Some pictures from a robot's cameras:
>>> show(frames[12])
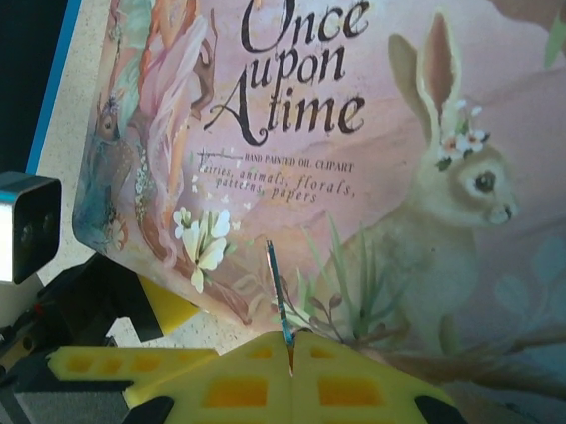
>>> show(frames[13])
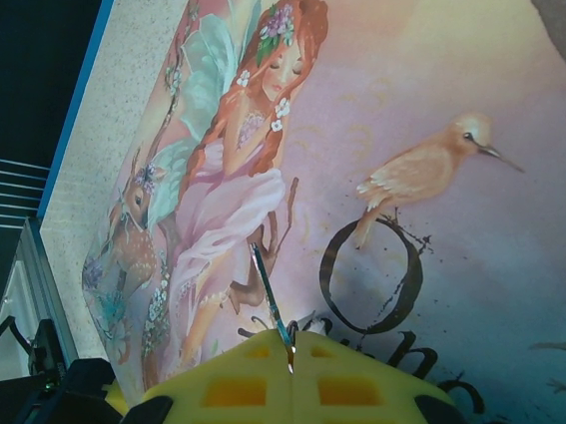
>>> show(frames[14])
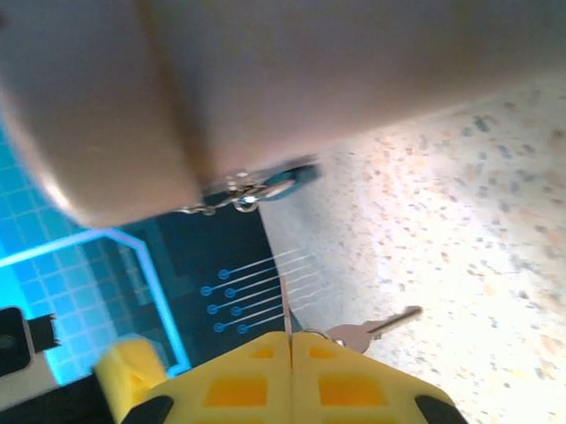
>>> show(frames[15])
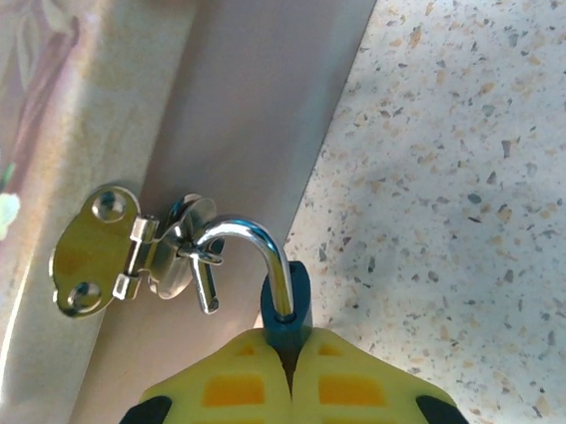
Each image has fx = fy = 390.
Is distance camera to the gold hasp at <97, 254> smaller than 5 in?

Yes.

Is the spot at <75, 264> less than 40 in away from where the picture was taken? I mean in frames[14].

Yes.

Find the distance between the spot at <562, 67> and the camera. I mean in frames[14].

3 in.

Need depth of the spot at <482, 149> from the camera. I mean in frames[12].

3 in.

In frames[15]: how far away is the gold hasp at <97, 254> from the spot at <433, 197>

4 in.

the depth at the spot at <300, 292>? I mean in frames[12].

5 in.

